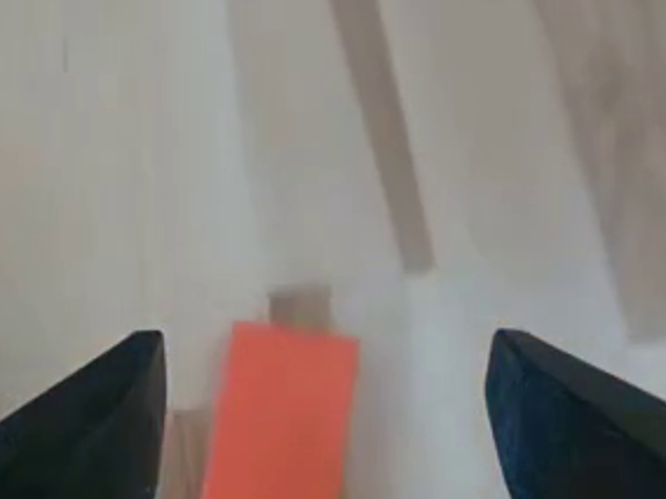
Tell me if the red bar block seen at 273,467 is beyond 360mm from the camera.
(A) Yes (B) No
(B) No
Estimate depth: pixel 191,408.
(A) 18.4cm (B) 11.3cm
(A) 18.4cm
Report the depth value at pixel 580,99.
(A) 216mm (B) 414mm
(A) 216mm
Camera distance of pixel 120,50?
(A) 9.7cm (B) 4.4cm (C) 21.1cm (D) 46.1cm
(C) 21.1cm
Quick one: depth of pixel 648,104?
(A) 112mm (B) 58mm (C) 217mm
(C) 217mm
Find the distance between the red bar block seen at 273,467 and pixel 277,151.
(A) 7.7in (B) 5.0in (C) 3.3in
(C) 3.3in
